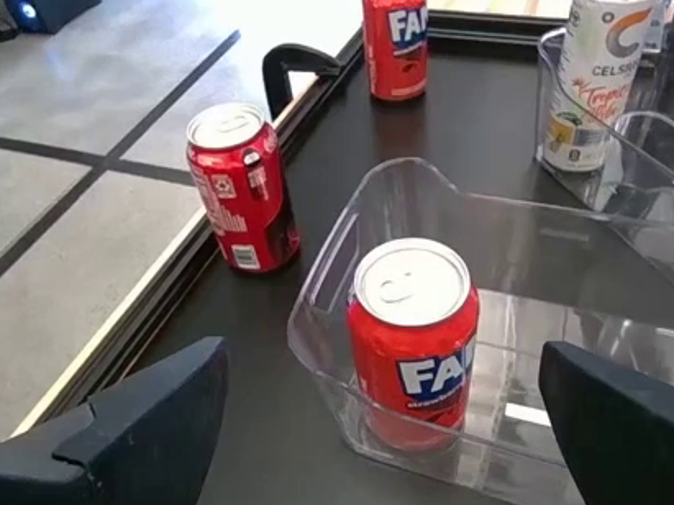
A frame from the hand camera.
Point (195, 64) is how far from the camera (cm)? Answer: 242.6 centimetres.
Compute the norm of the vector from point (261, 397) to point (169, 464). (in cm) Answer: 29.3 centimetres.
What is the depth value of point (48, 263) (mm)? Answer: 1648 millimetres.
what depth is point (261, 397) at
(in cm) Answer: 36.1 centimetres.
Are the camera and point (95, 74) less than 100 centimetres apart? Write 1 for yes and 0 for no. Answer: 0
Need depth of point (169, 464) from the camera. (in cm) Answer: 7.7 centimetres.
